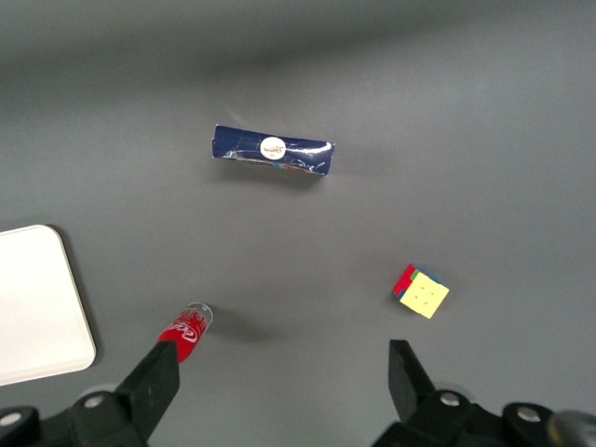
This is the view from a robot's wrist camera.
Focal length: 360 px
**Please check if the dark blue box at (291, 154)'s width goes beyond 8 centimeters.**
No

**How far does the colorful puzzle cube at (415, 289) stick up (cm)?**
5.8 centimeters

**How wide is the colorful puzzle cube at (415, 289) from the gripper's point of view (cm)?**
7.2 centimeters

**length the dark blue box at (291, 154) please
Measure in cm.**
15.2 centimeters

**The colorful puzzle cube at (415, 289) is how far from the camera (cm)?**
55.1 centimeters

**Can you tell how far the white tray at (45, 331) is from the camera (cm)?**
63.2 centimeters

